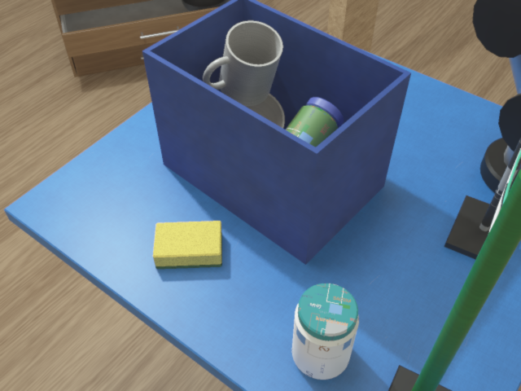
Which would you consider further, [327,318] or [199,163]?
[199,163]

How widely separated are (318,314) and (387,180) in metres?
0.35

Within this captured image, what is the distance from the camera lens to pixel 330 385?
688 mm

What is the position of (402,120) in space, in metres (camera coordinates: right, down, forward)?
(0.253, -0.134, 1.008)

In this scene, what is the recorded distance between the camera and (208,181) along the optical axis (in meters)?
0.86

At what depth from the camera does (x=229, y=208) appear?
2.842 ft

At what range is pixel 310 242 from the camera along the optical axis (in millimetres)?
772

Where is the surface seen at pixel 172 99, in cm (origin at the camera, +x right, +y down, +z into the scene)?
(-12.2, -13.3, 79.1)

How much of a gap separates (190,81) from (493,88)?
203.0 centimetres

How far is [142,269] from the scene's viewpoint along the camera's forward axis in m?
0.80

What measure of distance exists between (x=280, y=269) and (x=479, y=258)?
39.0cm

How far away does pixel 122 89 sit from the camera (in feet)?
7.95

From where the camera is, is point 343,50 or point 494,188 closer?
point 343,50

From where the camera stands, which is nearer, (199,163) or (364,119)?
(364,119)

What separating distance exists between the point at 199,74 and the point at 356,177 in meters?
0.29

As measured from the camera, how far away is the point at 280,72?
35.59 inches

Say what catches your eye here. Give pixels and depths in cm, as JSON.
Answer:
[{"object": "jar", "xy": [324, 331], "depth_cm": 61.2}]

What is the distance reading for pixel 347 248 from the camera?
82.2 centimetres
